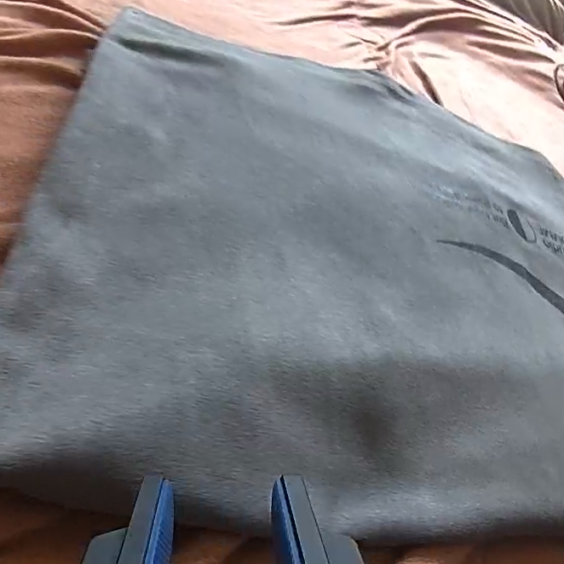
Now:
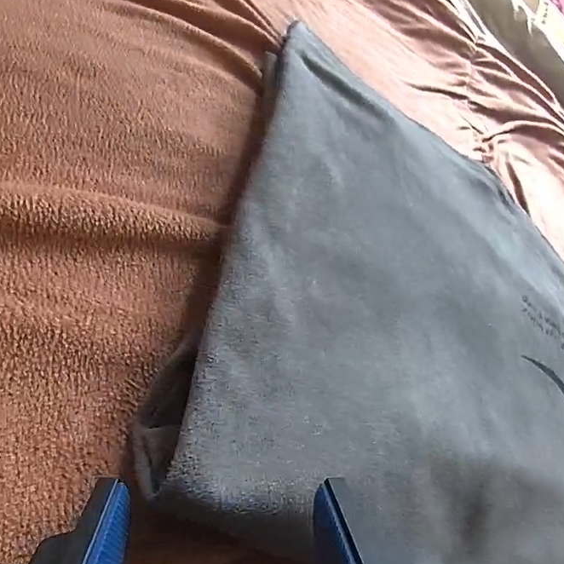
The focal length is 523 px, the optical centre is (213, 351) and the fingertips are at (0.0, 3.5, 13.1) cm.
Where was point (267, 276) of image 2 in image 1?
[50, 252]
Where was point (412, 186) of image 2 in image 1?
[261, 115]
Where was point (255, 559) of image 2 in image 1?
[69, 514]
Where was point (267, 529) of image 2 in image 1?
[42, 479]
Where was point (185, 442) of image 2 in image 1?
out of view
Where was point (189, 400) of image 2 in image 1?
out of view
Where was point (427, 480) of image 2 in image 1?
[269, 398]
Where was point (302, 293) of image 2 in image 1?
[105, 255]
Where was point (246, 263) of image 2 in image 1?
[26, 248]
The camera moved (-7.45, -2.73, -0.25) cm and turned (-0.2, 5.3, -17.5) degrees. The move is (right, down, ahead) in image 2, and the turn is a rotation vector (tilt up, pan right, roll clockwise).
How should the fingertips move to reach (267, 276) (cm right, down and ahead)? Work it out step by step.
Same point in image 1: (50, 252)
Lens distortion: small
With the camera's turn undone = (50, 252) rotated by (0.2, -5.3, 17.5) degrees = (35, 194)
Shift in x = 35 - 267 = -232 px
Pixels from centre = 35 - 213 = -178 px
Depth = (focal length * move right - pixels from centre * move ahead) / shift = (523 * (-7.45) - (-178) * (-0.25)) / (-232) = (-3896.35 - 44.5) / (-232) = -3940.85 / (-232) = 17.0 cm
Right of the camera = (x - centre x) * depth / focal length = (267 - 213) * 17.0 / 523 = 1.8 cm
Down from the camera = (y - centre y) * depth / focal length = (276 - 351) * 17.0 / 523 = -2.4 cm
Offset = (right, down, depth) - fingertips = (1.8, -2.4, 17.0) - (0.0, 3.5, 13.1) = (1.8, -5.9, 3.9) cm
Is that point where the fingertips would close? no
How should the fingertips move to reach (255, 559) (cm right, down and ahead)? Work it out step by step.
Same point in image 1: (69, 514)
Lens distortion: noticeable, but triangulation still works here
With the camera's turn undone = (69, 514) rotated by (0.2, -5.3, 17.5) degrees = (-28, 458)
Shift in x = -28 - 255 = -283 px
Pixels from centre = -28 - 213 = -241 px
Depth = (focal length * move right - pixels from centre * move ahead) / shift = (523 * (-7.45) - (-241) * (-0.25)) / (-283) = (-3896.35 - 60.25) / (-283) = -3956.6 / (-283) = 14.0 cm
Right of the camera: about 1.2 cm
Down from the camera: about 5.9 cm
Offset = (right, down, depth) - fingertips = (1.2, 5.9, 14.0) - (0.0, 3.5, 13.1) = (1.2, 2.4, 0.9) cm
Is that point where the fingertips would close? no
